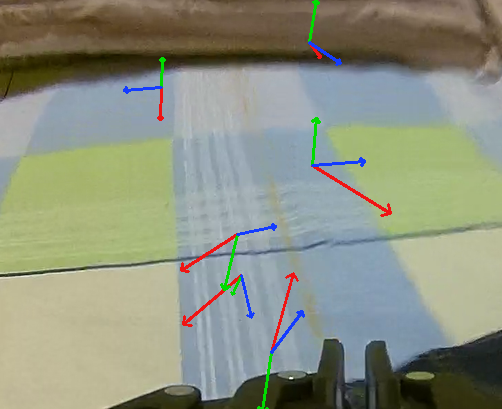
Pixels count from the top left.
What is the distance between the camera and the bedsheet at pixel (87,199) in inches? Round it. 15
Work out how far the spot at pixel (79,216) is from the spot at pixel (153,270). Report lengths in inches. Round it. 3
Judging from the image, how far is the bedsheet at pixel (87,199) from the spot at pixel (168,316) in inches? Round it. 6
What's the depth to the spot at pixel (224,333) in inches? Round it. 11
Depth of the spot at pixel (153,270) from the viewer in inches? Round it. 13
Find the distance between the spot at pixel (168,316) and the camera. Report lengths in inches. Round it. 11
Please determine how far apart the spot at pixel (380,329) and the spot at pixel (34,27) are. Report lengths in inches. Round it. 20
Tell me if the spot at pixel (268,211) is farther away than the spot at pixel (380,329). Yep.
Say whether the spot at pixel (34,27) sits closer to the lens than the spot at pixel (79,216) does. Nope.
